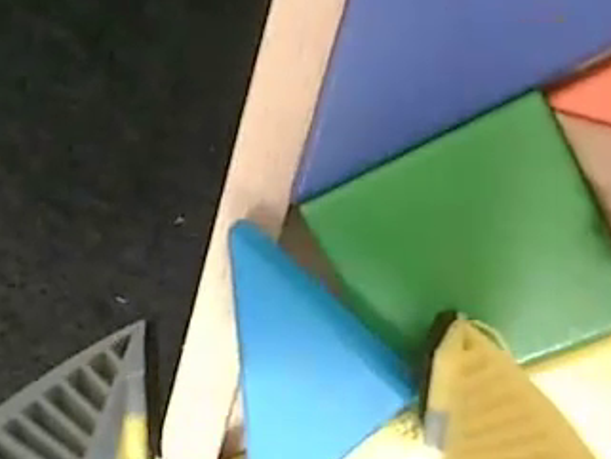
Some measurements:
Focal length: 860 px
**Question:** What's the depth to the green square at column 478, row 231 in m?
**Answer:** 0.125 m

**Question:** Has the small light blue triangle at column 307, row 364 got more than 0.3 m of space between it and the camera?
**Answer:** no

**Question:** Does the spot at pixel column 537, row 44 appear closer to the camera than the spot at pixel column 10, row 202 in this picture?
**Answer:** yes

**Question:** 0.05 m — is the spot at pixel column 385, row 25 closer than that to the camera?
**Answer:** no

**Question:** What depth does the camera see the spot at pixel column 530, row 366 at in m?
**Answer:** 0.130 m

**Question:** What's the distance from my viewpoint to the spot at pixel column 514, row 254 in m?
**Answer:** 0.126 m

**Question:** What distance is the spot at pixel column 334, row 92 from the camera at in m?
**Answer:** 0.123 m

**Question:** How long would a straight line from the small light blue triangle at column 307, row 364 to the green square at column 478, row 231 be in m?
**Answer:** 0.031 m

